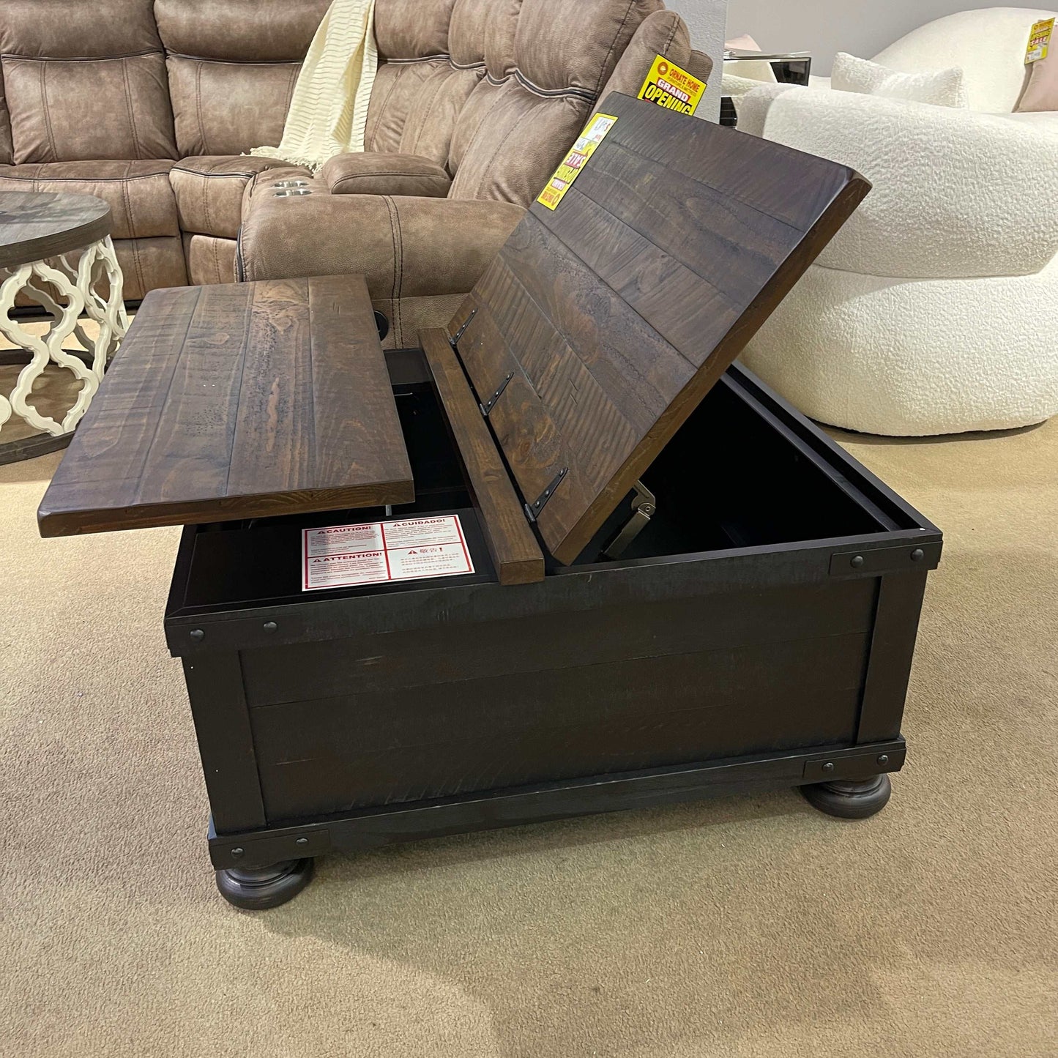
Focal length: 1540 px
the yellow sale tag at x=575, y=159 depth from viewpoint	293.3 centimetres
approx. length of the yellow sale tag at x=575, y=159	21.0 centimetres
